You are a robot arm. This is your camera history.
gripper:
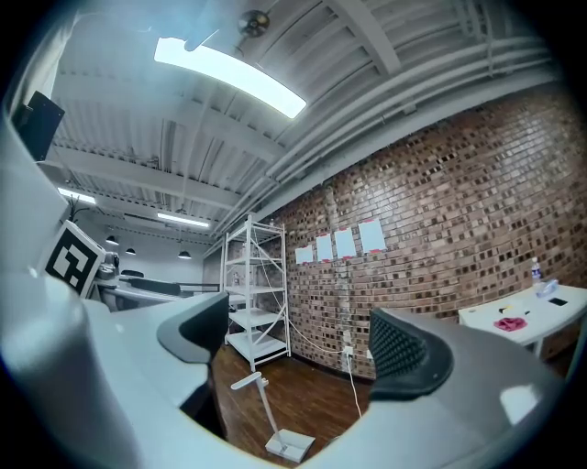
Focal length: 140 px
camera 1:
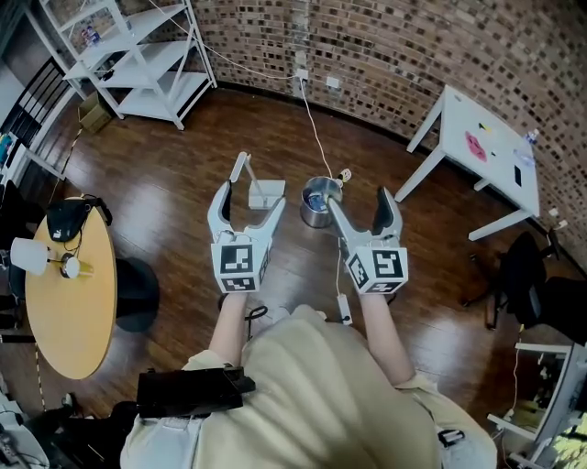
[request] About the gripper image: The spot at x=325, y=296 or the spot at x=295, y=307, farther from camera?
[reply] In terms of distance to the camera, between the spot at x=325, y=296 and the spot at x=295, y=307 the larger belongs to the spot at x=295, y=307.
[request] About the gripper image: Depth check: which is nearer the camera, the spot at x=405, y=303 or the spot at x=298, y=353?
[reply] Comparing the spot at x=405, y=303 and the spot at x=298, y=353, the smaller distance from the camera belongs to the spot at x=405, y=303.
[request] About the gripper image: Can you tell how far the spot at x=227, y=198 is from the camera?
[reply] The depth at the spot at x=227, y=198 is 2.77 m.
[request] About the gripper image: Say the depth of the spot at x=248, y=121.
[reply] The distance from the camera to the spot at x=248, y=121 is 1.45 m.
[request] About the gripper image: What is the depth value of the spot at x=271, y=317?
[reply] The distance between the camera and the spot at x=271, y=317 comes out to 1.78 m.
